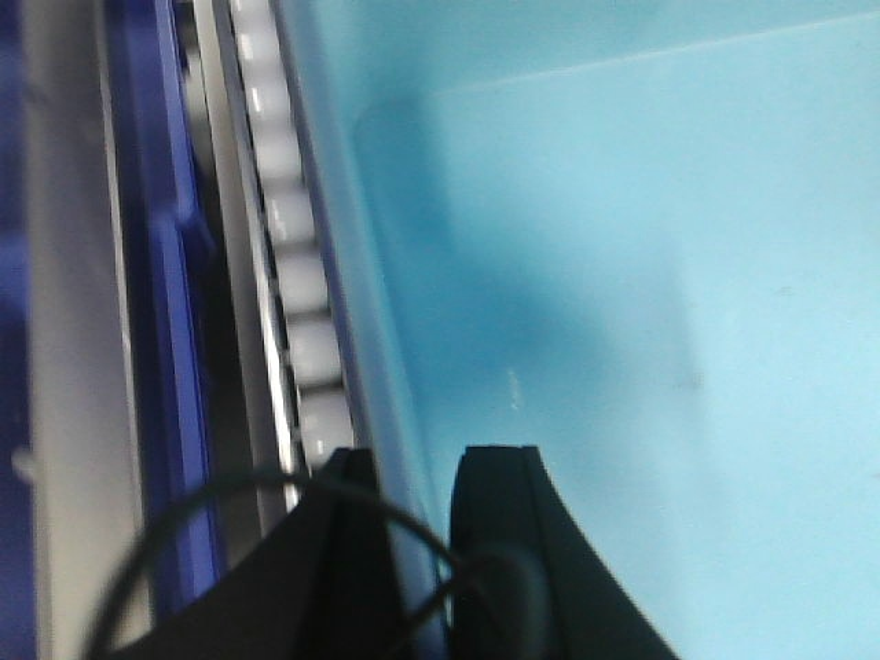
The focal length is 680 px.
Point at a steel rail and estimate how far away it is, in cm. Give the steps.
Position in the image: (76, 345)
Endpoints: (30, 330), (128, 327)
Size in the image = sqrt((128 - 30)**2 + (330 - 327)**2) = 98 px
Physical size ~ 3.5 cm
Distance = focal length * physical size / size in the image = 680 * 3.5 / 98 = 24.3 cm
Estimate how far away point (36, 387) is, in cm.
23.6
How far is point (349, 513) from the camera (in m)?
0.090
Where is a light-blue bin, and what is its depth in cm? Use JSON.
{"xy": [619, 275], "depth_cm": 21.0}
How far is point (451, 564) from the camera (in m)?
0.079
